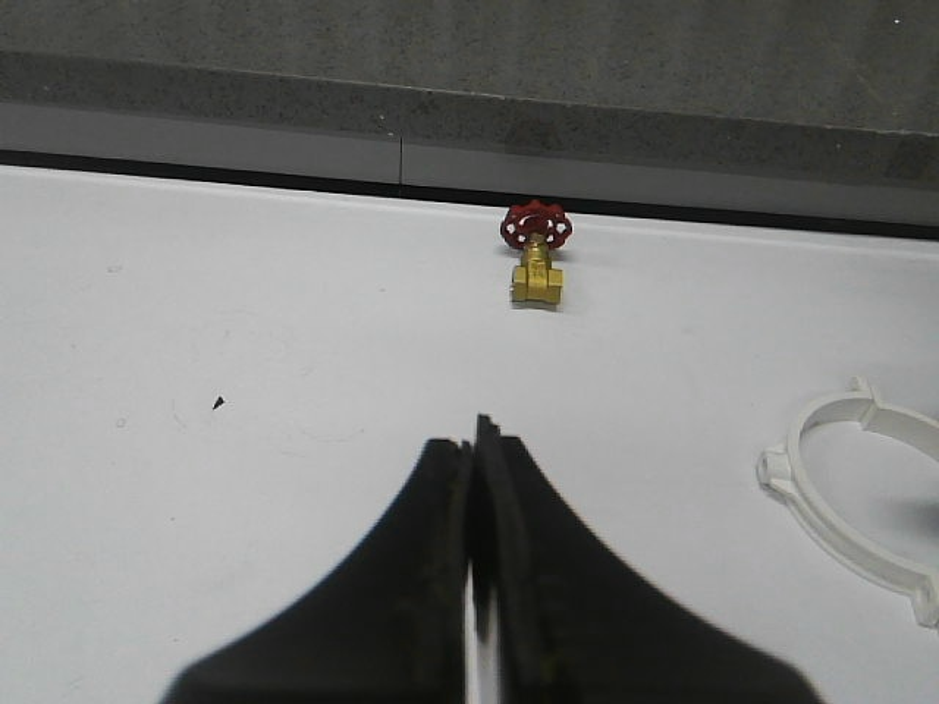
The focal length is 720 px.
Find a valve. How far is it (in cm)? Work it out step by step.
Location: (536, 228)
Endpoints: (530, 299), (538, 201)
Apparent size = √((538 − 530)² + (299 − 201)²) = 98 px
Real size ≈ 7.3 cm
Depth = focal length × real size / apparent size = 720 × 7.3 / 98 = 53.6 cm
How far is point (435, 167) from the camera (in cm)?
57.7
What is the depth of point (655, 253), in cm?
56.2
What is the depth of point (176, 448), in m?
0.394
